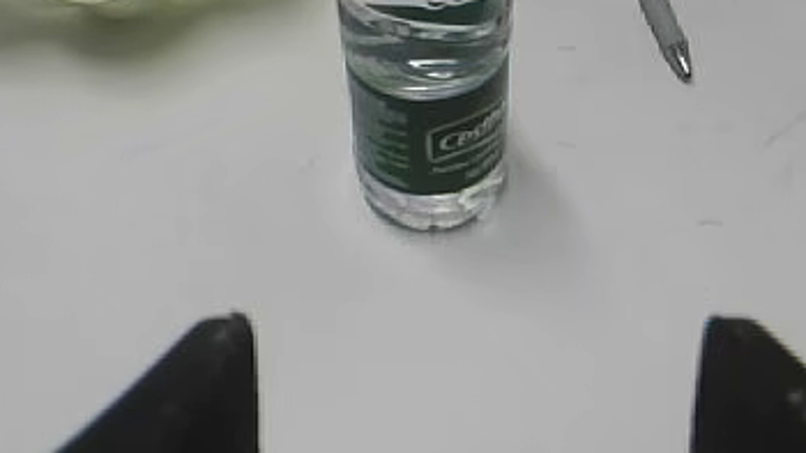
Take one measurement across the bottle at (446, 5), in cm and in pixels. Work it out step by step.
Physical size ~ 5.5 cm
Edges: (339, 5), (510, 5)
Size in pixels = 510 - 339 = 171 px
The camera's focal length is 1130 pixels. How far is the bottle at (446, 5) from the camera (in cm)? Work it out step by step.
Depth = focal length * physical size / size in pixels = 1130 * 5.5 / 171 = 36.3 cm
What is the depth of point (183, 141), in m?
0.466
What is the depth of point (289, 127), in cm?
47.0
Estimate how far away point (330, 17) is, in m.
0.515
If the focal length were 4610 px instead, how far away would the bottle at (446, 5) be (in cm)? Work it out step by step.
Depth = focal length * physical size / size in pixels = 4610 * 5.5 / 171 = 148.3 cm
